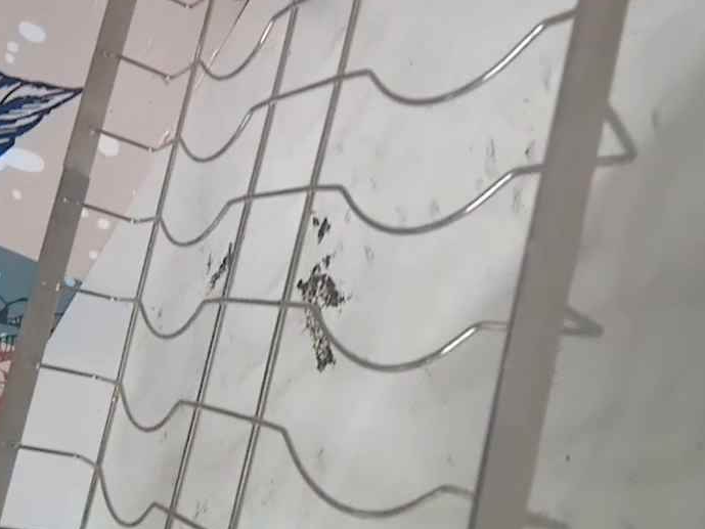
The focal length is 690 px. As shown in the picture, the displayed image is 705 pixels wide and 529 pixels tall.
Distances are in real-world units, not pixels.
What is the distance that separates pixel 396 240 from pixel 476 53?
68 mm

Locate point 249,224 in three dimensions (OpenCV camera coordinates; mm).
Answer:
(-51, -16, 345)

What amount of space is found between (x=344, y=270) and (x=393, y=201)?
1.28 inches

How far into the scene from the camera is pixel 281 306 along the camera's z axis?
297mm

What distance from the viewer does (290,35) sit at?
36.9 cm

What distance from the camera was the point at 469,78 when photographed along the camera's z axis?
0.841ft

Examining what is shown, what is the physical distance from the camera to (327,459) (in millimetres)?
248

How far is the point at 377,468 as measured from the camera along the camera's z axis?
0.229 metres

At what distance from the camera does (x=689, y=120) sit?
0.186 metres

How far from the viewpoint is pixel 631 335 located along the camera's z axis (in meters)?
0.178

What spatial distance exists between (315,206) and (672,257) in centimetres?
16.1

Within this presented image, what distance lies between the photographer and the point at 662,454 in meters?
0.162

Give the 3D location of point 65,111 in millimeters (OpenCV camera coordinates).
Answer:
(-196, -95, 485)

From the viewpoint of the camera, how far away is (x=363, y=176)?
0.935ft

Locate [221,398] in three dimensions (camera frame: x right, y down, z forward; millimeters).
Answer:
(-60, 59, 313)
